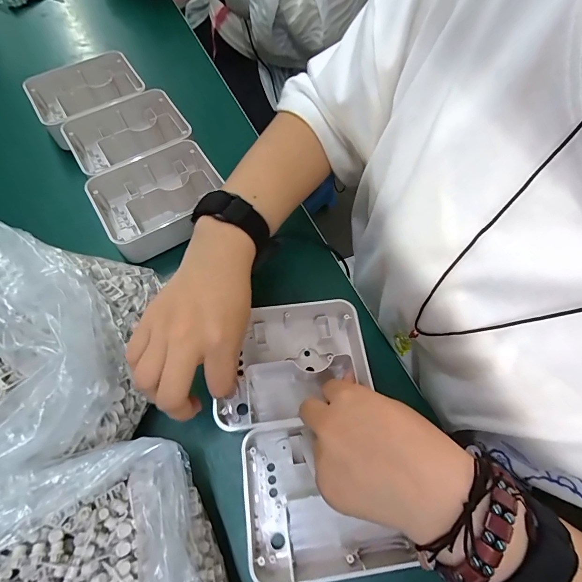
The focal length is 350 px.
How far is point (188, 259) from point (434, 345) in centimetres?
19.4

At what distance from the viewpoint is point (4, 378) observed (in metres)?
0.267

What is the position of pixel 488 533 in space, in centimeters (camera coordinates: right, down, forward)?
(9.5, 11.7, 16.6)

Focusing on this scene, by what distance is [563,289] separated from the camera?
0.165 m

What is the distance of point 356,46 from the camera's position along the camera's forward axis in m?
0.252

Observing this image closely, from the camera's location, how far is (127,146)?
40.2cm

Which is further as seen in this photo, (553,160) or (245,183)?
(245,183)

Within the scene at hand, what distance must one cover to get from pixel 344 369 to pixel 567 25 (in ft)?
0.856

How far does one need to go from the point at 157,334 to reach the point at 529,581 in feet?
0.786

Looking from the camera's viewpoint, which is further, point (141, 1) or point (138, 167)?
point (141, 1)

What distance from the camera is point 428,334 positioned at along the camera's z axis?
0.799 feet

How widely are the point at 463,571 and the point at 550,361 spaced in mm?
112

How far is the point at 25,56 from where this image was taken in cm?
52.0

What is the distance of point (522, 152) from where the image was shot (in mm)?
168

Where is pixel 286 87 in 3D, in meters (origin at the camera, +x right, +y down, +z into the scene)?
(-0.005, -0.193, 0.327)

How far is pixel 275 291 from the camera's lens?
0.363 metres

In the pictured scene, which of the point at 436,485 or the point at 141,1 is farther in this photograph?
the point at 141,1

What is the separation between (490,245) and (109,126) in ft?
1.459

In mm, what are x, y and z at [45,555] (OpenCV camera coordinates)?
(-140, 150, 197)

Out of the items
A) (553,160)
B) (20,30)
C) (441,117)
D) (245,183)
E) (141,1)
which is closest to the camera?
(553,160)

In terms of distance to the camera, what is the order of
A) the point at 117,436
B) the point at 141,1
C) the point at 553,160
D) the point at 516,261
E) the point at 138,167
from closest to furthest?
the point at 553,160 < the point at 516,261 < the point at 117,436 < the point at 138,167 < the point at 141,1

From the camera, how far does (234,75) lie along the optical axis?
0.749 m

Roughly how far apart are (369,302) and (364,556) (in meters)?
0.205
